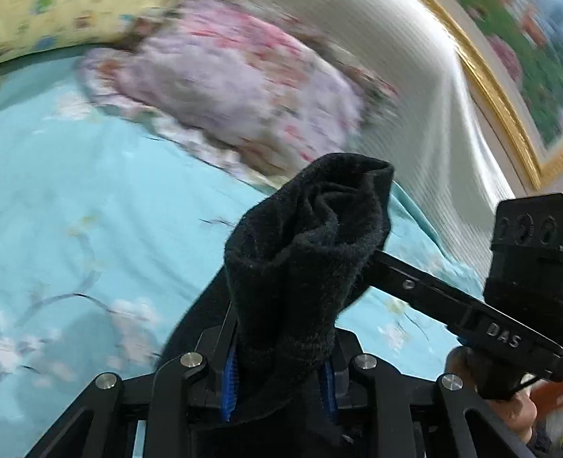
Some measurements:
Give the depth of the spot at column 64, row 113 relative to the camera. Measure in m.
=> Close to 0.243 m.
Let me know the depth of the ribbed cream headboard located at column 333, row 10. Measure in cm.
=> That's 36.9 cm.
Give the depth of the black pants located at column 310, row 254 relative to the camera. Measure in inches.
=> The depth is 2.9 in.
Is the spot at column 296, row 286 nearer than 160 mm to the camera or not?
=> Yep.
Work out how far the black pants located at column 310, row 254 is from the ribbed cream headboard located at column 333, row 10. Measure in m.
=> Estimated: 0.477 m.
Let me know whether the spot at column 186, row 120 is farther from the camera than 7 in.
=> Yep.
